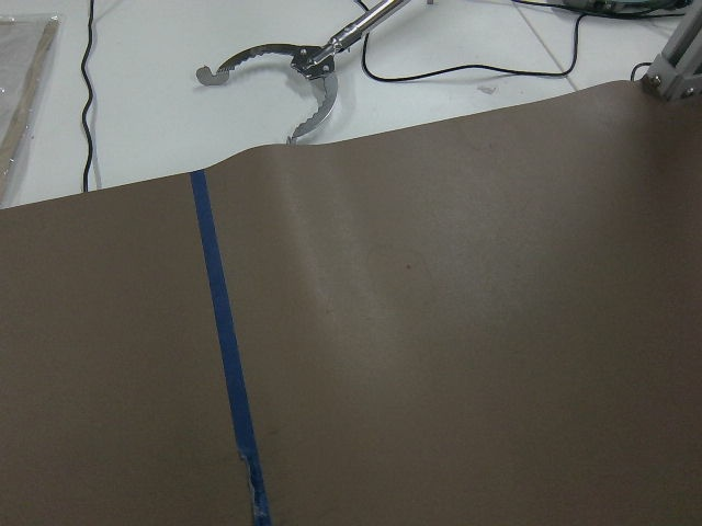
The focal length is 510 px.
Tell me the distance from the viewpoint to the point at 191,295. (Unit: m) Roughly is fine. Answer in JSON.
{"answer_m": 0.32}
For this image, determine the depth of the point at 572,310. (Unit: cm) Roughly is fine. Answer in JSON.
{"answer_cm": 32}
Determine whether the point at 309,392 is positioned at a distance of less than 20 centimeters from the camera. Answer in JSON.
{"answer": false}
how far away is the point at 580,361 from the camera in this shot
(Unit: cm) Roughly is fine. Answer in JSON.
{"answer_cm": 30}
